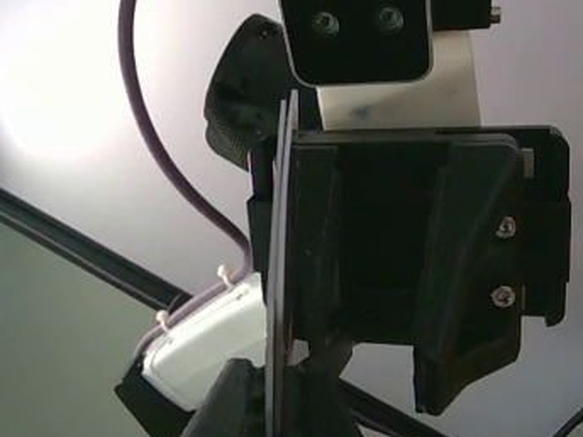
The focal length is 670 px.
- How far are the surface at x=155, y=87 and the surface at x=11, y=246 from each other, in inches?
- about 16 inches
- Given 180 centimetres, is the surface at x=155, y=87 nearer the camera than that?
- yes
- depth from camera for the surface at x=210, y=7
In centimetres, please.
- about 67 centimetres
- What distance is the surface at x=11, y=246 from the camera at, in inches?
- about 39 inches
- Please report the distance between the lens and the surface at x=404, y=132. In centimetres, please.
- about 21 centimetres
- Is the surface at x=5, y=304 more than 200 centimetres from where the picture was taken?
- no
